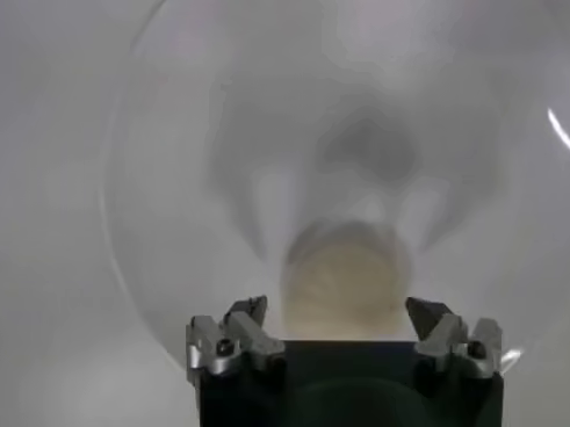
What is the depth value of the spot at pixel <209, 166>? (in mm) ~254 mm
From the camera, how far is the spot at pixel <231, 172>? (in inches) ~10.0 in
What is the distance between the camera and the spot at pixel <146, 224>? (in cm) ~26.0 cm
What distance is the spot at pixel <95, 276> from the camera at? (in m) ~0.268 m
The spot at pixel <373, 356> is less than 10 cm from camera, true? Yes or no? no
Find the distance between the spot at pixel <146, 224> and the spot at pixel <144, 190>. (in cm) ~2.2 cm
